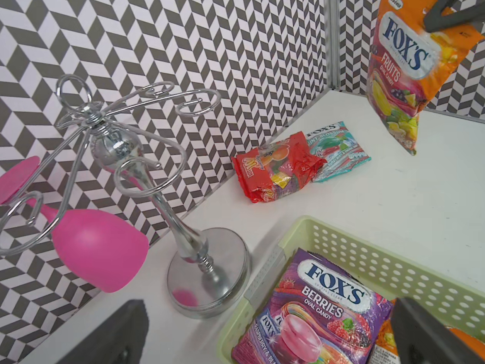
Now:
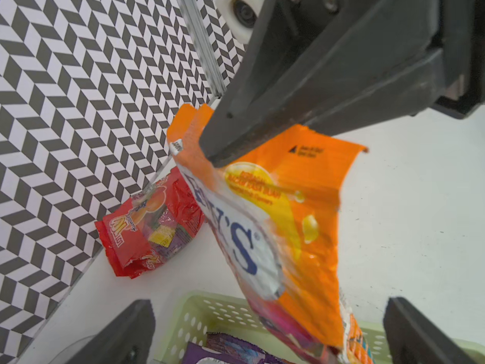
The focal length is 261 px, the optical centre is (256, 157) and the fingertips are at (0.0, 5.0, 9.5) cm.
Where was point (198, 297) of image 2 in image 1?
[310, 221]
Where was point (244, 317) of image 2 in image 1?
[339, 249]
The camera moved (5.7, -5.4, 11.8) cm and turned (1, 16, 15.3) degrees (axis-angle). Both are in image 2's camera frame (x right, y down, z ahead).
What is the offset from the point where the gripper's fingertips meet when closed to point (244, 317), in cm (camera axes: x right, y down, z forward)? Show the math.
Match in image 1: (339, 249)
Lens distortion: small
With the camera's turn undone = (339, 249) rotated by (-1, -16, -15.3) degrees = (285, 234)
Shift in y = 234 - 317 = -83 px
Pixels from centre = 234 - 157 = 77 px
Depth = (focal length × move down - pixels from centre × move ahead) / shift = (261 × (-5.4) - 77 × 11.8) / (-83) = (-1409.4 - 908.6) / (-83) = -2318 / (-83) = 27.9 cm
Right of the camera ≈ -1.3 cm
Down from the camera ≈ 16.0 cm
Offset = (right, down, depth) - fingertips = (-1.3, 16.0, 27.9) - (0.0, 5.0, 9.5) = (-1.3, 11.0, 18.4) cm
Is that point where the fingertips would close? no
